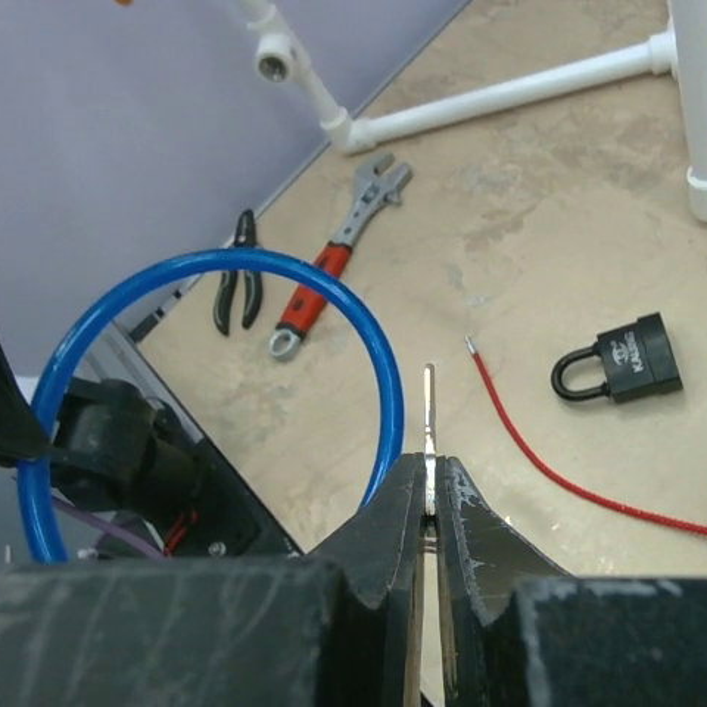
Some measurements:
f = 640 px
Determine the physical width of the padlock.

5.3 centimetres

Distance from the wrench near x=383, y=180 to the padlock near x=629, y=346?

34.3 centimetres

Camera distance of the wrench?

66.9 centimetres

